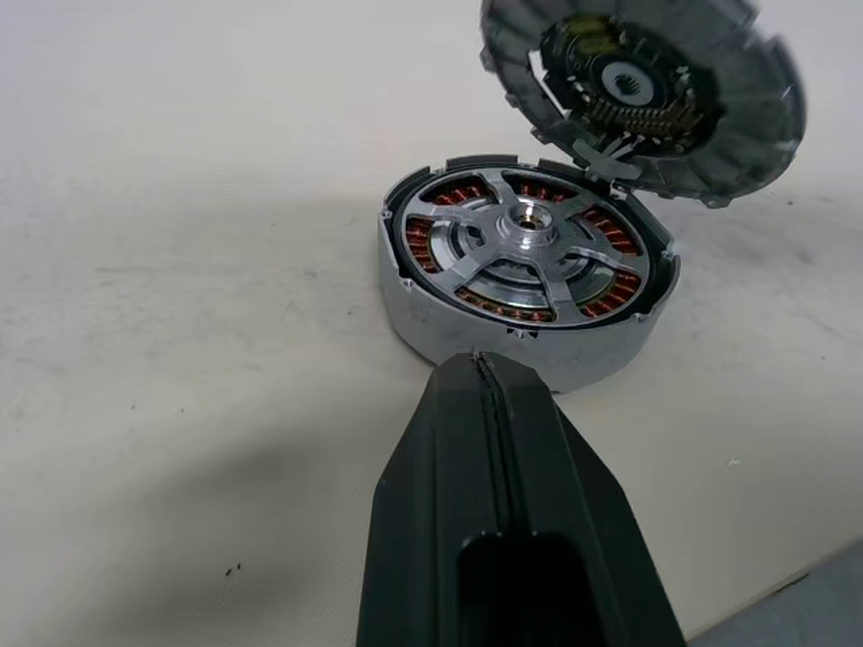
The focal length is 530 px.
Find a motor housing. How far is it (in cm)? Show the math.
Pixel: (428, 312)
Edges: (379, 235), (665, 304)
Span in pixels = sqrt((665 - 379)^2 + (304 - 235)^2) = 294 px
Physical span: about 8.5 cm
Distance = focal length * physical span / span in pixels = 530 * 8.5 / 294 = 15.3 cm
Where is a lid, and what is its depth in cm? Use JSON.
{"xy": [734, 100], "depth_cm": 12.2}
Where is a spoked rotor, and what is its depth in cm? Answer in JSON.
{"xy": [525, 229], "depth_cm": 16.7}
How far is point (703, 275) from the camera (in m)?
0.200
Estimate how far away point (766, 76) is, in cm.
11.2
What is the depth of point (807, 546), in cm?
12.9
